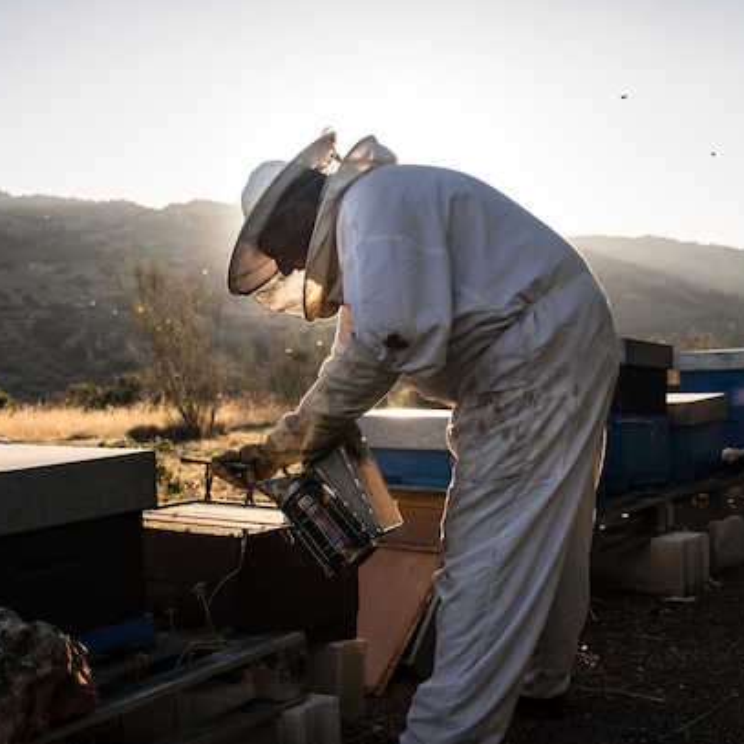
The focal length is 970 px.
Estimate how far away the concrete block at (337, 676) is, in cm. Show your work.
Opposite edges: (345, 639), (345, 725)
True span ≈ 27.9 cm
Span in the image = 725 − 639 = 86 px
Distance from the camera = focal length × true span / span in the image = 970 × 27.9 / 86 = 314.7 cm
